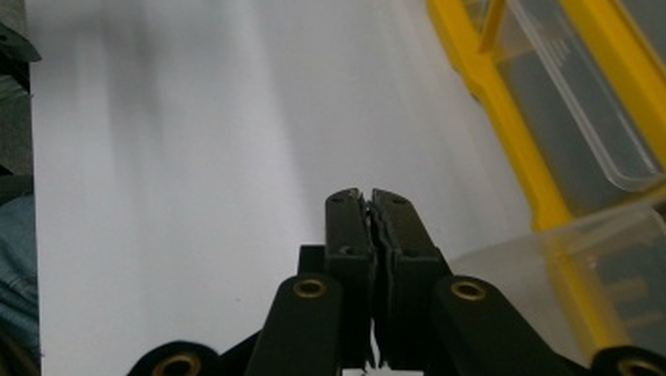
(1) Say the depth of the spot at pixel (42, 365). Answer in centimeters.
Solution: 24.8 centimeters
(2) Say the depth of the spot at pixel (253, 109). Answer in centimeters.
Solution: 29.1 centimeters
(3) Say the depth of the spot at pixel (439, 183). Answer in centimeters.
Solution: 25.3 centimeters
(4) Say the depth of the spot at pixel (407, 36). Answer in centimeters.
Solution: 29.5 centimeters
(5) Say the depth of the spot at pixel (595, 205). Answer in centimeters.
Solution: 18.3 centimeters
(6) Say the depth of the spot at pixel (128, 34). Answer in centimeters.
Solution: 33.5 centimeters
